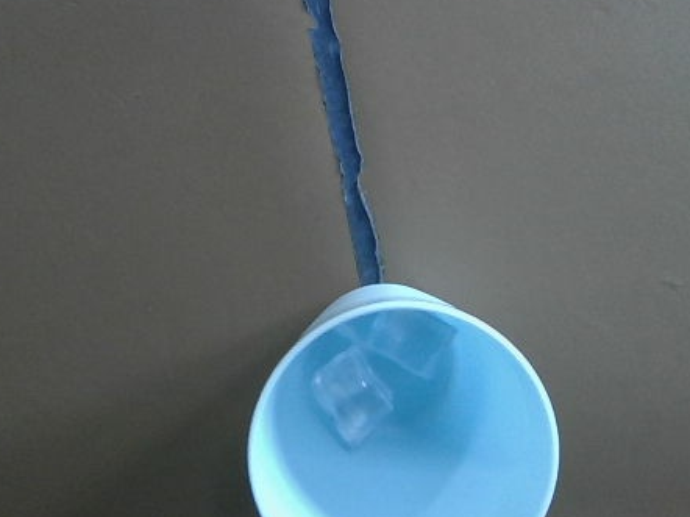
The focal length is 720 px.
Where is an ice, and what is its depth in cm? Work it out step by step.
Pixel: (353, 395)
Edge pixels: (329, 362), (375, 427)
Apparent span = sqrt((375 - 329)^2 + (427 - 362)^2) = 80 px
Actual span: about 2.8 cm
Distance = focal length * actual span / apparent span = 720 * 2.8 / 80 = 25.2 cm
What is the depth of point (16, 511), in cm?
26.4
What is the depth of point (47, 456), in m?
0.26
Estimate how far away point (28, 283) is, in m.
0.26
